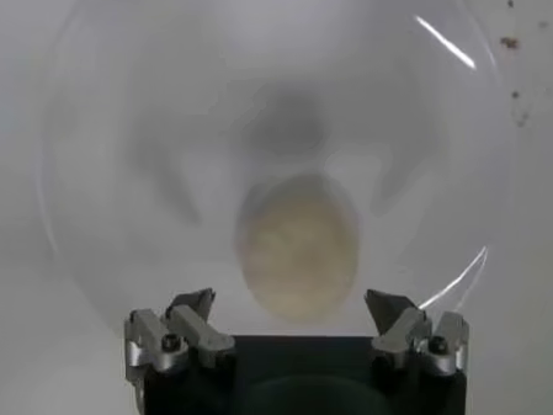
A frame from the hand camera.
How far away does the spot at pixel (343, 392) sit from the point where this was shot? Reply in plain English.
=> From the lens, the spot at pixel (343, 392) is about 13.4cm away.
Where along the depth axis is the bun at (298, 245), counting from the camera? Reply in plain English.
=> The bun at (298, 245) appears at a camera distance of 28.9cm.
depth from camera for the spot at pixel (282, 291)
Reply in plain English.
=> The range from the camera to the spot at pixel (282, 291) is 29.0cm.
